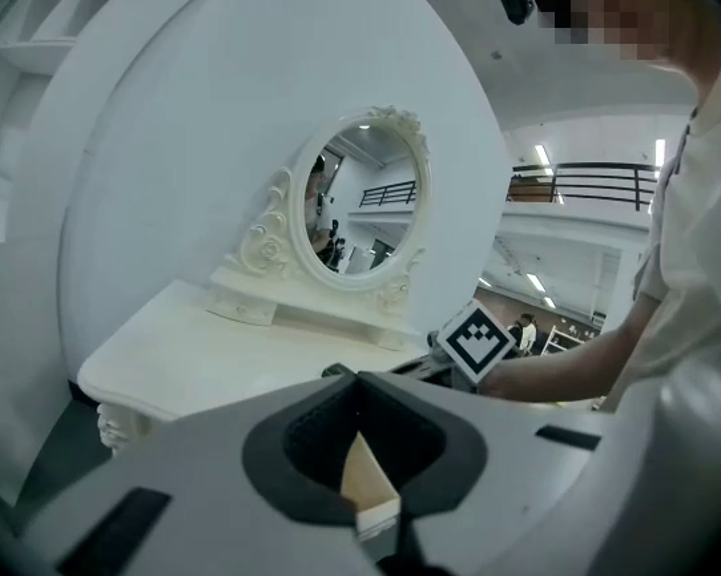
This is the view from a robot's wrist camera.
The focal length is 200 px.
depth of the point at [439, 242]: 88.5 centimeters
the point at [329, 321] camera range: 67.4 centimeters
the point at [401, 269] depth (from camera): 79.6 centimeters
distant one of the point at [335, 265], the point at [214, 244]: the point at [335, 265]
